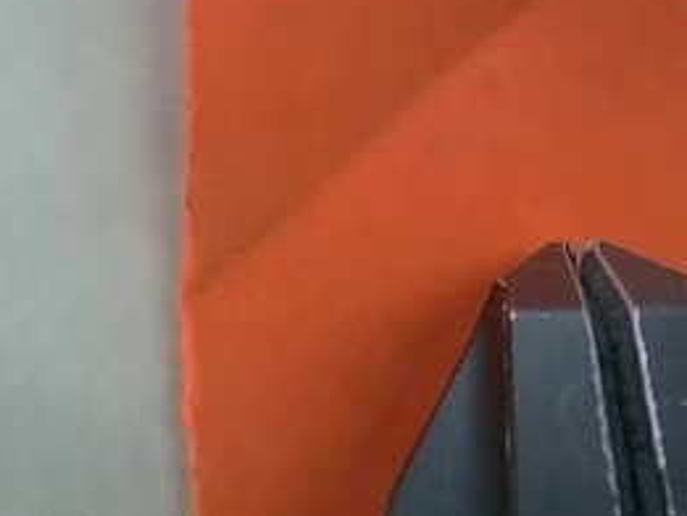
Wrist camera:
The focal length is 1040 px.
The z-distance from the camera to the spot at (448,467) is 6.6 cm.
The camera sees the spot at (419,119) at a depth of 11.1 cm.
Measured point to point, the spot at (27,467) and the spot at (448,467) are 4.8 cm apart.
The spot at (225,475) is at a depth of 9.4 cm.
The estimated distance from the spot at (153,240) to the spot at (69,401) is 1.7 cm.
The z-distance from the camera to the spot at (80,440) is 9.9 cm.
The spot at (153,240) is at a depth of 10.7 cm.
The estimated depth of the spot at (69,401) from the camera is 10.1 cm.
